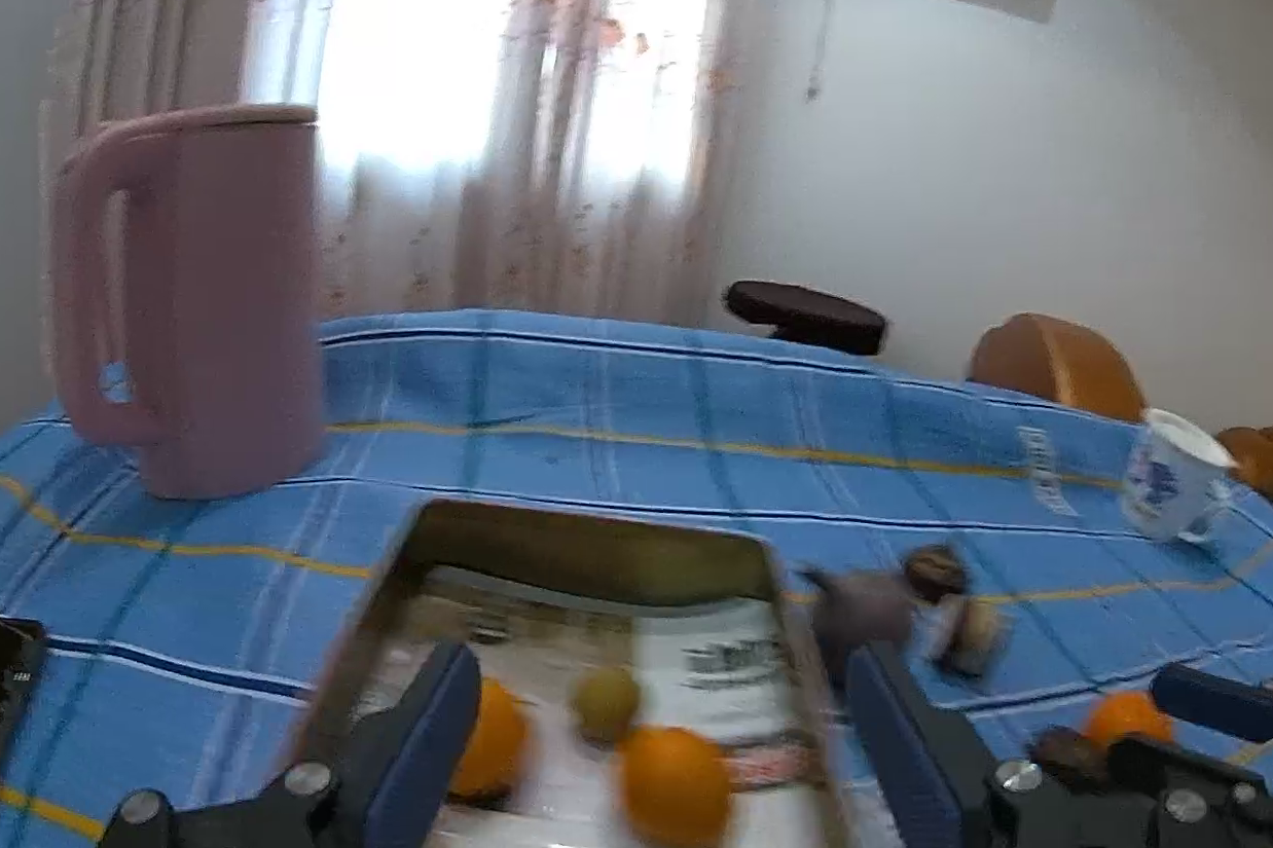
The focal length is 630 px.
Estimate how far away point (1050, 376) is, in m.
1.291
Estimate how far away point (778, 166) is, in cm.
237.0
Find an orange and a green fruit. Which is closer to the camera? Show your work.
Orange: at (677, 775), depth ≈ 16.6 cm
Green fruit: at (608, 696), depth ≈ 20.3 cm
Comparison: 16.6 < 20.3
Closer: orange
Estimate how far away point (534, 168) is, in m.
1.307
